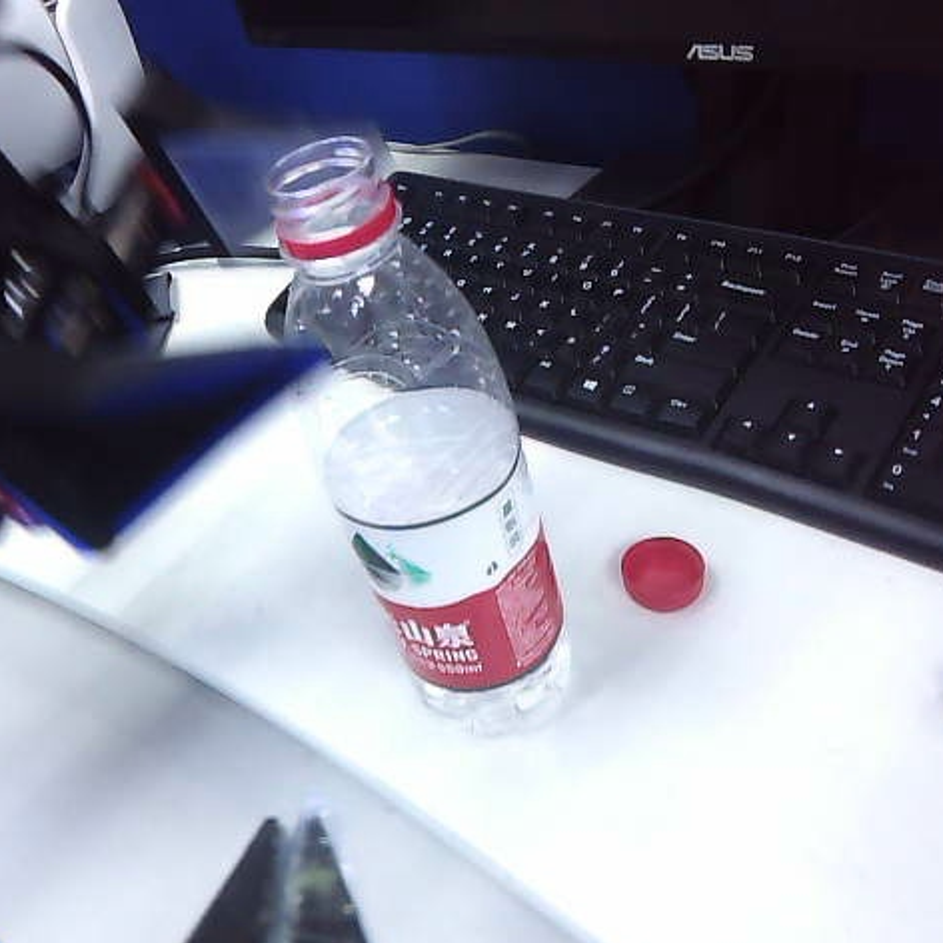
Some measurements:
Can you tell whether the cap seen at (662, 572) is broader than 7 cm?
no

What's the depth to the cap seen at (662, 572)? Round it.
Roughly 37 cm from the viewpoint.

